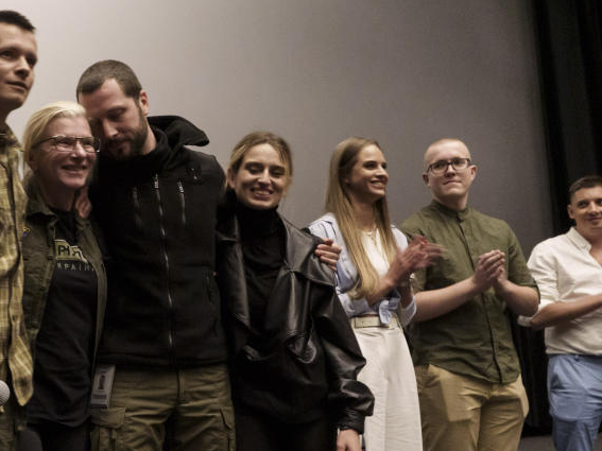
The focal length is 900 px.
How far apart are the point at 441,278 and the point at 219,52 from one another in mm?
2252

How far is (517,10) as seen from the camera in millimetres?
6363

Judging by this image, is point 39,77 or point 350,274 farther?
point 39,77

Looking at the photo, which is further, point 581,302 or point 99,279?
point 581,302

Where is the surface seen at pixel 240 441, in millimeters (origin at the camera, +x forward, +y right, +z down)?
(2135, -144, 510)

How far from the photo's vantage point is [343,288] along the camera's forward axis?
8.44 feet

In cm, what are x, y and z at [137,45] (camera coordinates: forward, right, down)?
(442, -82, -91)

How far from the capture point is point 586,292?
11.0 ft

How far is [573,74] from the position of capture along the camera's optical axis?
631cm

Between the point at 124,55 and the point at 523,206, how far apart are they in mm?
3014

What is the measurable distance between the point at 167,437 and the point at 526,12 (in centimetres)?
515

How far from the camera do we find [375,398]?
245cm

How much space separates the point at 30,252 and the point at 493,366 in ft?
5.33

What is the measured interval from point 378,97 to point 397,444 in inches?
128

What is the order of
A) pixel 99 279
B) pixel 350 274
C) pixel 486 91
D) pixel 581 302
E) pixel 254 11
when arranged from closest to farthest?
pixel 99 279, pixel 350 274, pixel 581 302, pixel 254 11, pixel 486 91

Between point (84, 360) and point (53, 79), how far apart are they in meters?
2.49

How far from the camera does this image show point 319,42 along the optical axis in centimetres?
520

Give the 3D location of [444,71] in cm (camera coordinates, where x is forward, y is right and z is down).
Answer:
(583, 92, -99)

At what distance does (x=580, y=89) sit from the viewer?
6.29m

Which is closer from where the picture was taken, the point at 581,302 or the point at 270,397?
the point at 270,397

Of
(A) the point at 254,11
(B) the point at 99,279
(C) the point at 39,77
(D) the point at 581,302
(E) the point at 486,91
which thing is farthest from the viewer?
(E) the point at 486,91

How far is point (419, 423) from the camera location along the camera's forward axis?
2581 millimetres

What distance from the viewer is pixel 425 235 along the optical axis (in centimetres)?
302
